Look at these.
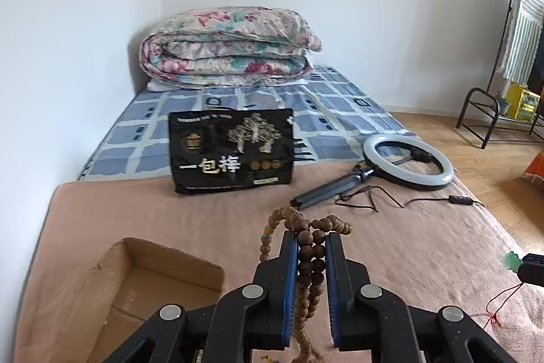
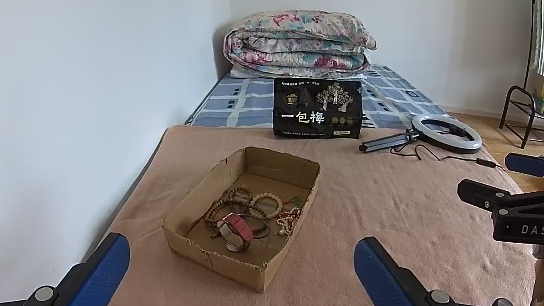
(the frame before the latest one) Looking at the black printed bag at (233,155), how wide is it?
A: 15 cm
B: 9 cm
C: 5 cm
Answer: A
